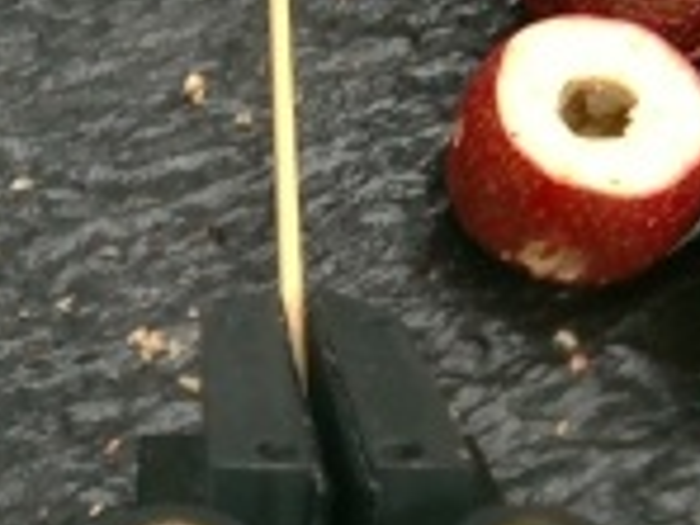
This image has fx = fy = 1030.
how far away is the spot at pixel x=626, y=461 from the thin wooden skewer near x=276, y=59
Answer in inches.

2.6 inches.

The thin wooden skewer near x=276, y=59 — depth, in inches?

5.4 inches.

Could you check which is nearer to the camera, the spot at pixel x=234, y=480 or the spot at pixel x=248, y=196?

The spot at pixel x=234, y=480.

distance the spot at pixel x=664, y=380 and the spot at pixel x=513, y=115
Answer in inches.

1.4 inches.

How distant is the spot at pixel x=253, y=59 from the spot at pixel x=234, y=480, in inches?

3.0 inches.

